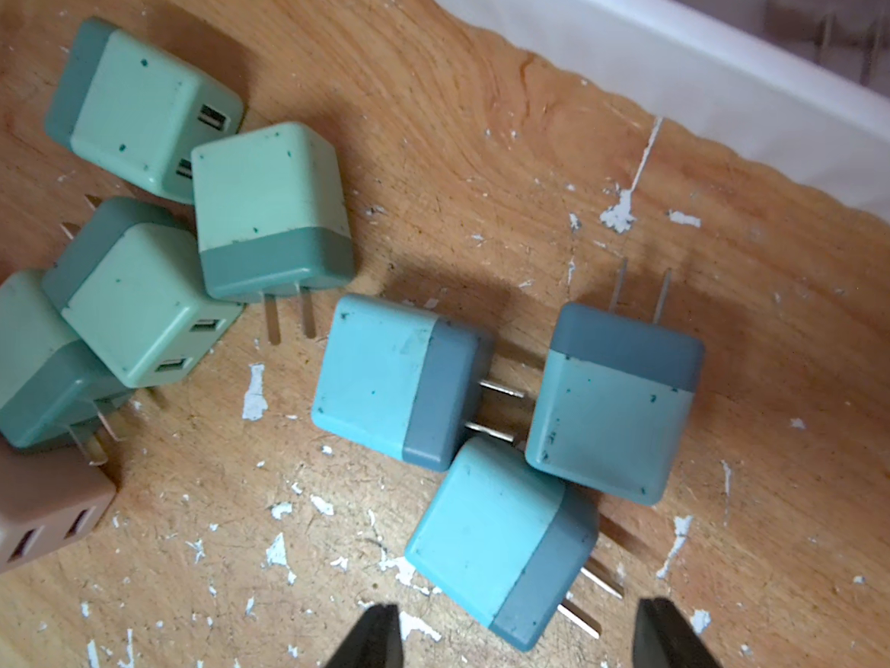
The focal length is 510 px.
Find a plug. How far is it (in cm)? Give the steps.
Position in the image: (139, 106)
Edge pixels: (109, 170), (170, 55)
Size in pixels = √((170 - 109)² + (170 - 55)²) = 130 px
Actual size ≈ 4.0 cm
Depth = focal length × actual size / size in pixels = 510 × 4.0 / 130 = 15.7 cm
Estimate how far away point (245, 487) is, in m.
0.19
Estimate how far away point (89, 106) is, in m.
0.16
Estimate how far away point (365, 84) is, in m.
0.18
